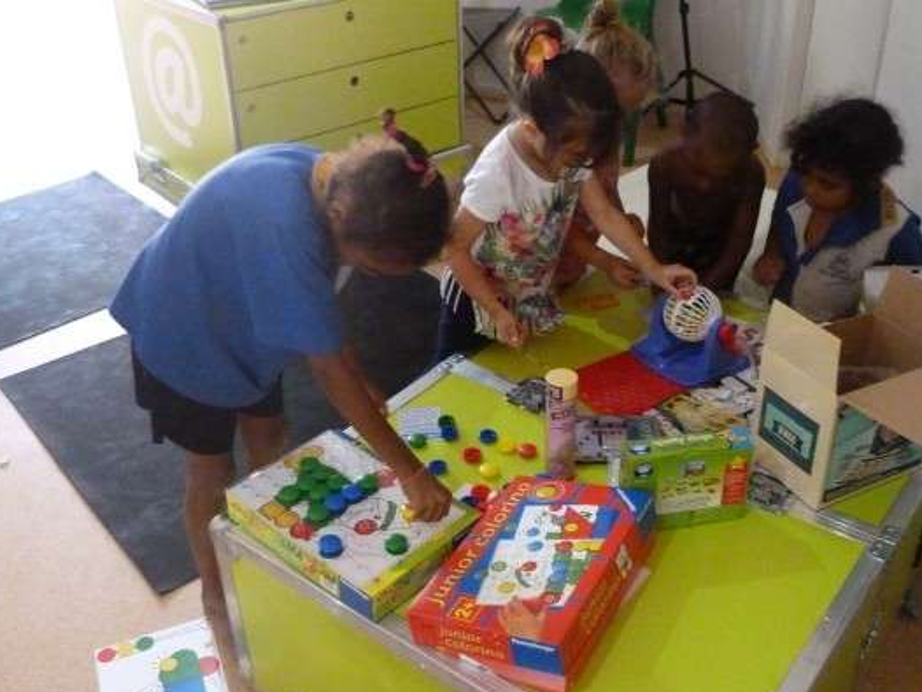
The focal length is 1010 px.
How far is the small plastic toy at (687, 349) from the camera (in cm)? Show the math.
Endpoints: (661, 295), (710, 384)
Actual size ≈ 17.5 cm
Size in pixels = √((710 - 661)² + (384 - 295)²) = 102 px
Depth = focal length × actual size / size in pixels = 1010 × 17.5 / 102 = 173.3 cm
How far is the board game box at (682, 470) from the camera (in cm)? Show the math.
Endpoints: (610, 480), (753, 460)
Actual size ≈ 20.1 cm
Size in pixels = √((753 - 610)² + (480 - 460)²) = 144 px
Depth = focal length × actual size / size in pixels = 1010 × 20.1 / 144 = 141.0 cm
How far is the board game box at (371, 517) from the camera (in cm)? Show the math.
Endpoints: (251, 474), (421, 587)
Actual size ≈ 27.1 cm
Size in pixels = √((421 - 251)² + (587 - 474)²) = 204 px
Depth = focal length × actual size / size in pixels = 1010 × 27.1 / 204 = 134.2 cm
